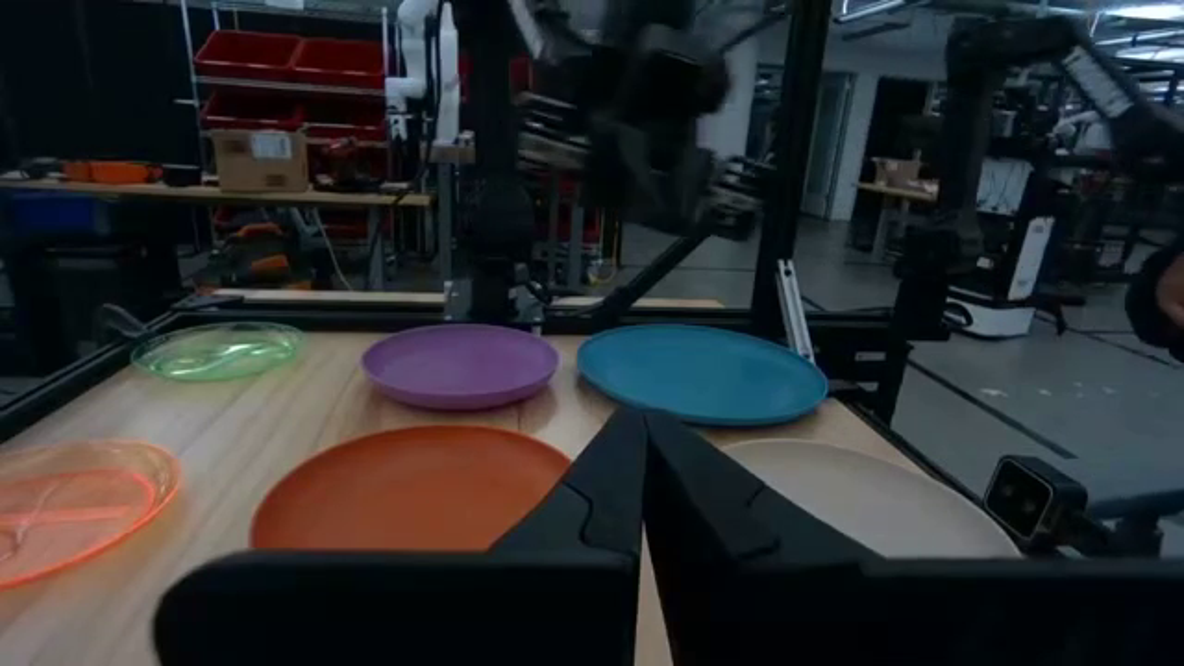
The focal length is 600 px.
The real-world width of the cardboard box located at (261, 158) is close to 28 cm.
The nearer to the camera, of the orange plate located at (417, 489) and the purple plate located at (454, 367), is the orange plate.
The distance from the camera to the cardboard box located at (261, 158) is 294 cm.
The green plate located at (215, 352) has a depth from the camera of 64 cm.
